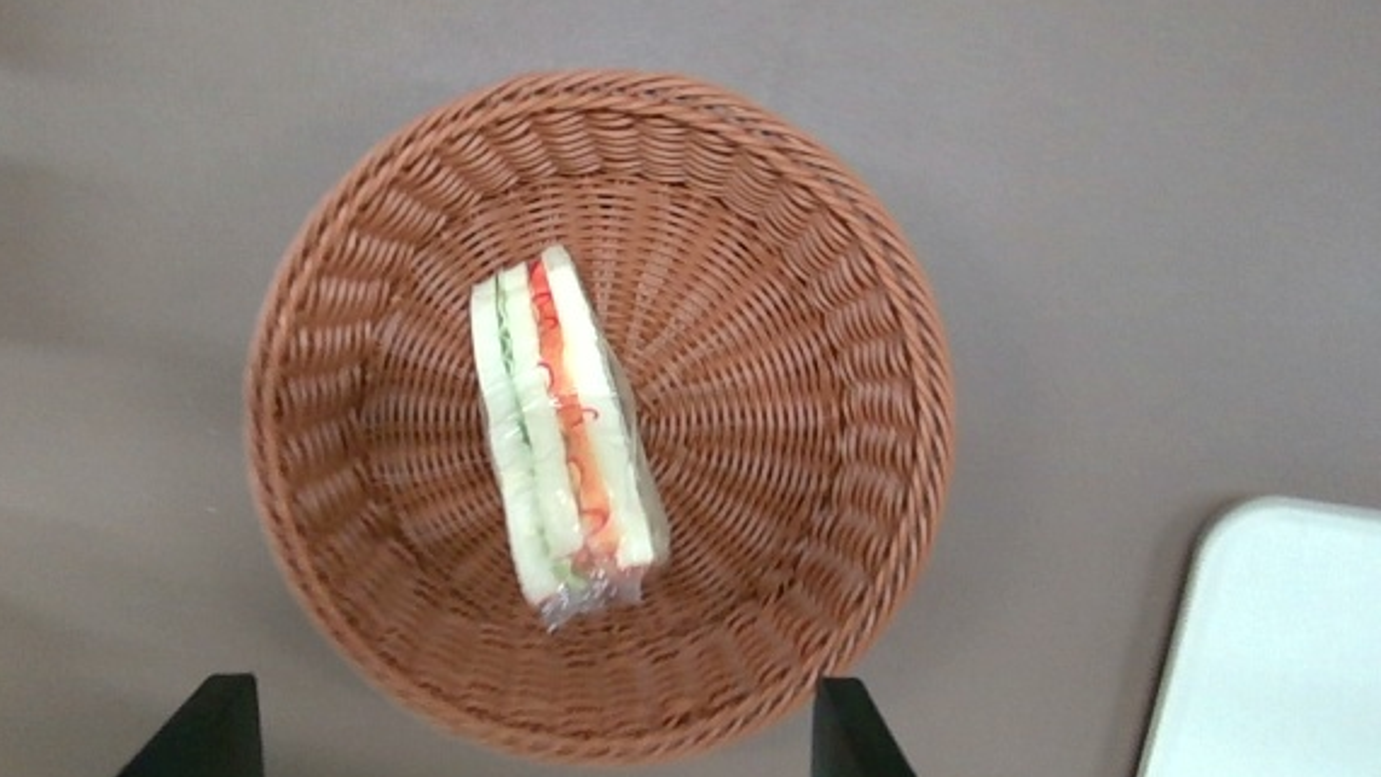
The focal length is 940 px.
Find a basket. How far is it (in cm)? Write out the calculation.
Location: (799, 327)
Endpoints: (247, 417), (951, 417)
Size in the image = 951 − 247 = 704 px
Physical size ≈ 28.9 cm
Distance = focal length × physical size ÷ size in the image = 940 × 28.9 ÷ 704 = 38.6 cm
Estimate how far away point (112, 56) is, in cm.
41.9
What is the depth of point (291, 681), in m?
0.46
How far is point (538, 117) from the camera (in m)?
0.37
